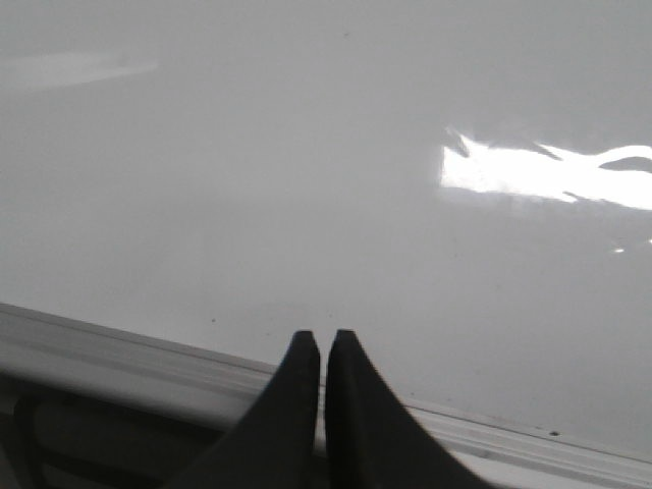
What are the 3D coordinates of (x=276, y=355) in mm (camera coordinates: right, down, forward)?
(-16, 42, 161)

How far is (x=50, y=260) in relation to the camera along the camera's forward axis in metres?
0.171

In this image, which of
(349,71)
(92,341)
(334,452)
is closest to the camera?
(334,452)

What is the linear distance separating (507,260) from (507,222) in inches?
0.51

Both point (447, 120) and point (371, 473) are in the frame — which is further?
point (447, 120)

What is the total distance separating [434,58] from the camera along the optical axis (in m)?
0.181

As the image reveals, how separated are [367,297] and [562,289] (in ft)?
0.209

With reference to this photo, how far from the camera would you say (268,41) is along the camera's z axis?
0.608 ft

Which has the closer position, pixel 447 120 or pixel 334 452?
pixel 334 452

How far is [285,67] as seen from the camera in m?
0.183

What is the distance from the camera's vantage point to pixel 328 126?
17.8 centimetres

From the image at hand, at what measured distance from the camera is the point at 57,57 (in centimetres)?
18.8

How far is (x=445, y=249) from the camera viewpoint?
0.166 meters

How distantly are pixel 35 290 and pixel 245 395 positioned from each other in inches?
3.15

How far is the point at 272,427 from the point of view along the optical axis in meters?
0.074

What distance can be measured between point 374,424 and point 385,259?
93mm

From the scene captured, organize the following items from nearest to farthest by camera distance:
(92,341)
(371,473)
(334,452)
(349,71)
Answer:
(371,473)
(334,452)
(92,341)
(349,71)

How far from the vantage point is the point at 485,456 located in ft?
0.487

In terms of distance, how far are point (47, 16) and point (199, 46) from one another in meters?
0.060

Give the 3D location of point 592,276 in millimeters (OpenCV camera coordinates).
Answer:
(87, 17, 165)

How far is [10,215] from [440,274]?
0.148 meters

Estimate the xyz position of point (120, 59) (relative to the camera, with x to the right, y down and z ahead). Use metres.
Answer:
(-0.076, -0.061, 0.187)
